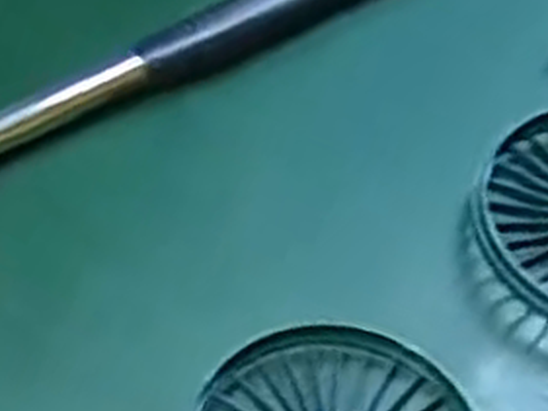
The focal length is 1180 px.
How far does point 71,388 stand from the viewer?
0.36 m

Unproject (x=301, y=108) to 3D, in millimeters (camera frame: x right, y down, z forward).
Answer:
(10, -35, 431)

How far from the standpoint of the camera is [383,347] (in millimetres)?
357

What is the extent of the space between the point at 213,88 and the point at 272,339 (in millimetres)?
103

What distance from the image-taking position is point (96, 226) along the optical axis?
15.33 inches

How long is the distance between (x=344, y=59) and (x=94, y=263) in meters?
0.12

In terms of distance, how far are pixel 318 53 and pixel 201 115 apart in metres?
0.05

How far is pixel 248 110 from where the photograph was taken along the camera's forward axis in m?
0.42

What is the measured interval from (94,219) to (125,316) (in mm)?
35

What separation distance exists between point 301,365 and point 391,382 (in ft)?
0.10

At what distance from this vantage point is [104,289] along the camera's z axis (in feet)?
1.25

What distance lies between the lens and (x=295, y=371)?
1.162ft

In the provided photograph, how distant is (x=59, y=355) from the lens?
365 millimetres

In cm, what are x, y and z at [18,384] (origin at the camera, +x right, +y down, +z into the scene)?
(-7.8, 5.5, 35.8)

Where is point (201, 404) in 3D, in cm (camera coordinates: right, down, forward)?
(-2.1, 5.8, 34.2)

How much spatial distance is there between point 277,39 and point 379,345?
12.6 cm

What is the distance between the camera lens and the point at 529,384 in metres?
0.36

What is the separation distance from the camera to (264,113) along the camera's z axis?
1.391 feet
